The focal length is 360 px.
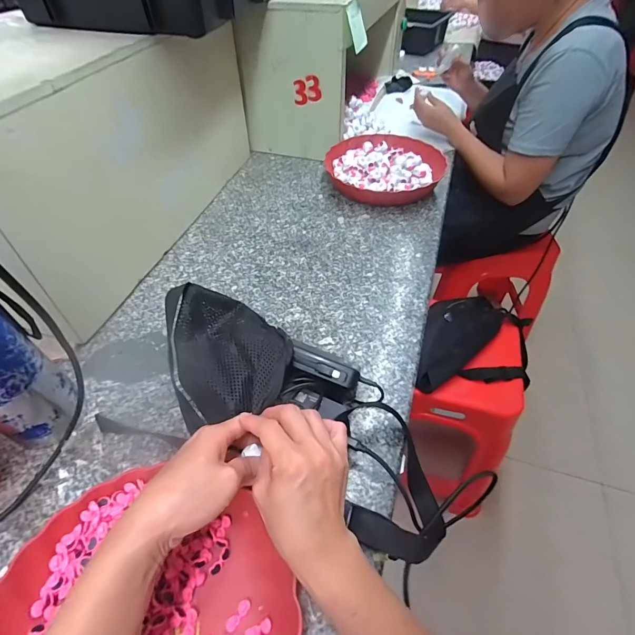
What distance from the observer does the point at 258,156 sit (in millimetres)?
874

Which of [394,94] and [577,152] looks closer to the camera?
[577,152]

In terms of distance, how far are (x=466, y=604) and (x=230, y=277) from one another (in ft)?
3.877

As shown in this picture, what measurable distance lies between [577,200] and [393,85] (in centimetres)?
190.1

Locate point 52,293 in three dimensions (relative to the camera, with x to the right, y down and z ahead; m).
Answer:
(-0.319, -0.029, 0.433)

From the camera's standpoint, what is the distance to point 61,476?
1.277ft

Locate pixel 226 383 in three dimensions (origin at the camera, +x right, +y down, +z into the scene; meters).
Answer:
(-0.094, 0.068, 0.374)

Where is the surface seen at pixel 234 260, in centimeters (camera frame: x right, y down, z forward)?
(-14.3, -9.8, 61.8)

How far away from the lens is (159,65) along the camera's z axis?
52.3 cm

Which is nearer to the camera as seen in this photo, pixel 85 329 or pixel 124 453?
pixel 124 453

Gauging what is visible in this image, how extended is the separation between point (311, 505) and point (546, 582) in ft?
3.924

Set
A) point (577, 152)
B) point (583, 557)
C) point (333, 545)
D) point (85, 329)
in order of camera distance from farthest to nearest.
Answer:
point (583, 557) > point (577, 152) > point (85, 329) > point (333, 545)

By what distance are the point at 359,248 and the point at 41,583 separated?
0.570 meters

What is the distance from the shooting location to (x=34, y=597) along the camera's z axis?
1.001 feet

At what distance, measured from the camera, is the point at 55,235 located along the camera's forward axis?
42.3cm

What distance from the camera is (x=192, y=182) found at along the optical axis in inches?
26.85

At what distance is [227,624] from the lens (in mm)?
300

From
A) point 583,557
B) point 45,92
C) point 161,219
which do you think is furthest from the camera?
point 583,557

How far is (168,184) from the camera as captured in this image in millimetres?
612

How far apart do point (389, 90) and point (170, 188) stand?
2.746 ft

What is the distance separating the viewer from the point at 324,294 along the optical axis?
56.1cm

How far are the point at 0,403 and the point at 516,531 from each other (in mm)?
1301

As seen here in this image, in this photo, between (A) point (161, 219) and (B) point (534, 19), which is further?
(B) point (534, 19)
